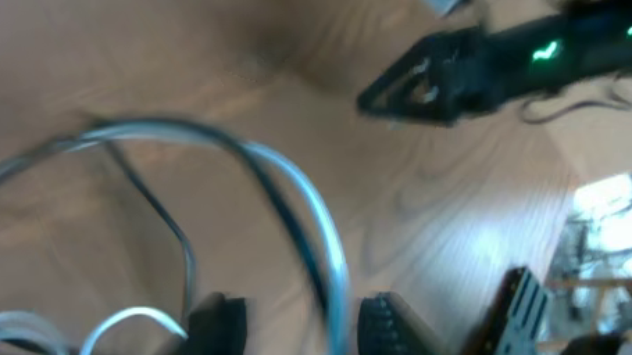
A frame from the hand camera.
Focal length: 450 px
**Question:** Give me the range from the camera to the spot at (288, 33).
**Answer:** Somewhere near 21.3 inches.

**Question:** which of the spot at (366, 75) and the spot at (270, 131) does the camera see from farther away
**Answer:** The spot at (366, 75) is further away.

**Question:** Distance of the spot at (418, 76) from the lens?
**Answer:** Approximately 13.1 inches.

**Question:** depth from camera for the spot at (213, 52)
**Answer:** Estimated at 18.3 inches.

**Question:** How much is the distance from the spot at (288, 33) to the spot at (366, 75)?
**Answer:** Best guess: 4.9 inches.

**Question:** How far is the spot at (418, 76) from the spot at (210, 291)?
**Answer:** It's about 9.5 inches.

